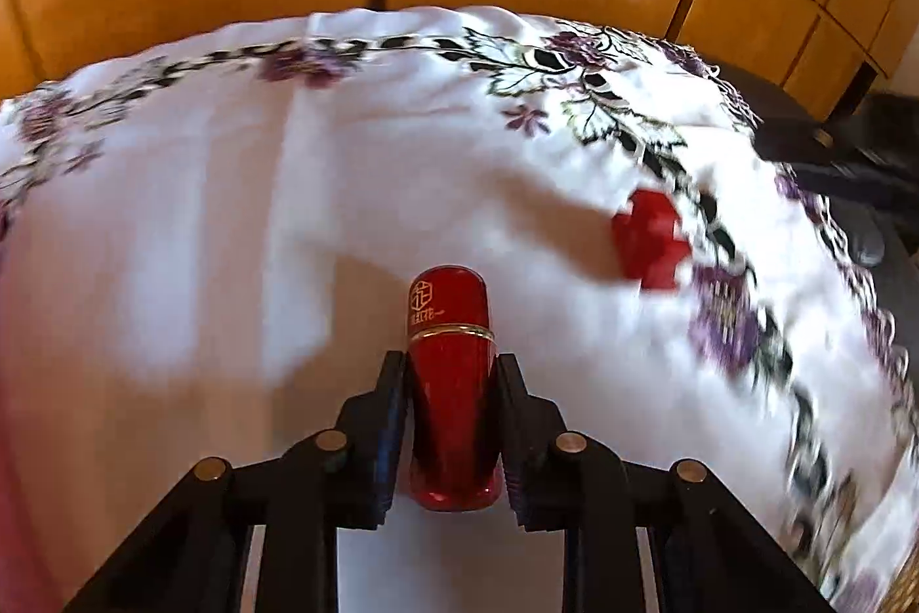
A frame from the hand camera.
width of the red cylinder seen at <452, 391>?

0.9 in

